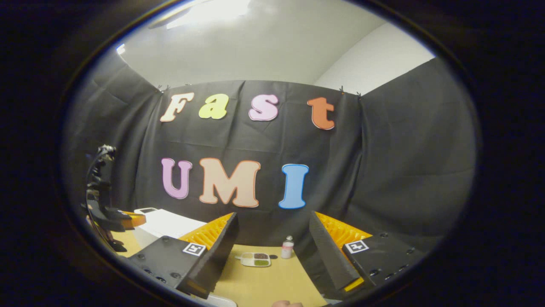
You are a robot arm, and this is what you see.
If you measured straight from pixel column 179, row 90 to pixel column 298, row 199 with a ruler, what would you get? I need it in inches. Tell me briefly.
approx 53 in
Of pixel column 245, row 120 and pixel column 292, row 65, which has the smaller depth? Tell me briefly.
The closer one is pixel column 245, row 120.
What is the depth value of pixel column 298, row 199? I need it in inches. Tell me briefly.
31 in from the camera.
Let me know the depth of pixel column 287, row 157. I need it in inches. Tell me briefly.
Its depth is about 32 in.
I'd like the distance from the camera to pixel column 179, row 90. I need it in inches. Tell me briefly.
I'd say 33 in.
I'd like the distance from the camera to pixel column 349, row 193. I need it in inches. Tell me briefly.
That's 31 in.
